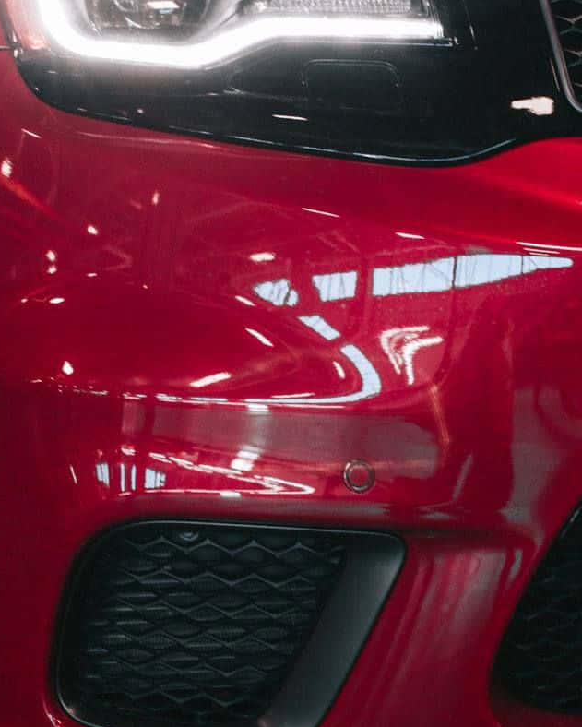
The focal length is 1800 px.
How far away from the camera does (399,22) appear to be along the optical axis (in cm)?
154

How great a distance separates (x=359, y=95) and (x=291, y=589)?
16.4 inches

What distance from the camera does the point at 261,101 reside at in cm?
150

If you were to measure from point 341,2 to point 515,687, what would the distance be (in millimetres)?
600

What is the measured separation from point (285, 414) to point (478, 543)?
0.60 ft

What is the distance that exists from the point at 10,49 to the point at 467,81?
40cm

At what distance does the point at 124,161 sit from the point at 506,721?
55 cm

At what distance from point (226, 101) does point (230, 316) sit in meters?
0.20

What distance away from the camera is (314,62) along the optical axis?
1.52 m

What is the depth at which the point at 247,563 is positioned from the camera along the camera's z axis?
5.02ft

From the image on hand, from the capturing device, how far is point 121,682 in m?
1.54

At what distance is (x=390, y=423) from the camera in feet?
4.58

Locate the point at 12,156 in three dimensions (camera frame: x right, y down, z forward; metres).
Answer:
(-0.23, -0.17, 1.50)

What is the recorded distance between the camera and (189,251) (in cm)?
142

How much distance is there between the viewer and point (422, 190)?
1436mm

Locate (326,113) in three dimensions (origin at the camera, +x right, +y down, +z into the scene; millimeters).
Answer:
(30, -209, 1496)

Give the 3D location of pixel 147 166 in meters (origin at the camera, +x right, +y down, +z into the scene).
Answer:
(-0.12, -0.16, 1.46)

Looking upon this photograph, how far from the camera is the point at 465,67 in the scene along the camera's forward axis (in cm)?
151
